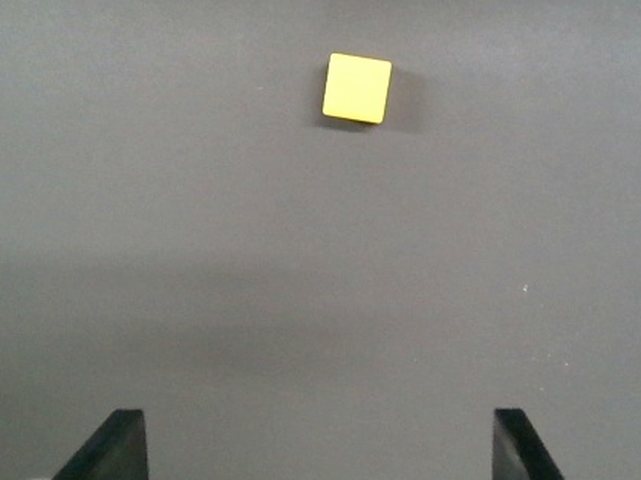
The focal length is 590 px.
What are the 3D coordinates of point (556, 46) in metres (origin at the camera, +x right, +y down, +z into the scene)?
(0.205, -0.168, 0.499)

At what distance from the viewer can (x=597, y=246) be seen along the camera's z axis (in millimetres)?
533

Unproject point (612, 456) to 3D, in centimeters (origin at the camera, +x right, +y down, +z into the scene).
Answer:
(29.0, 21.5, 57.7)

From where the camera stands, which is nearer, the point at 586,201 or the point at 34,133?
the point at 586,201

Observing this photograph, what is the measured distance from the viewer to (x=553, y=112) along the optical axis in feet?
1.677

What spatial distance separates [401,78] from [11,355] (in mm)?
483

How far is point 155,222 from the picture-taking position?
0.576 metres

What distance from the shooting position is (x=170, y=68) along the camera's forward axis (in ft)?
1.775

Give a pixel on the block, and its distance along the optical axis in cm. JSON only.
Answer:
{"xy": [355, 87], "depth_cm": 47.8}

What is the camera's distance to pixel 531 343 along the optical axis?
561mm

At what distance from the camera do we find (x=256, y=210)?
1.843 ft

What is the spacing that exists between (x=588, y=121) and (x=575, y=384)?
0.251 m

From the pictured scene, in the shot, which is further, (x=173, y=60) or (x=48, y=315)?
(x=48, y=315)

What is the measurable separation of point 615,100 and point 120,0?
451mm

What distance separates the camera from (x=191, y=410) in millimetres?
617

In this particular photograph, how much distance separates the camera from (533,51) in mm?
502
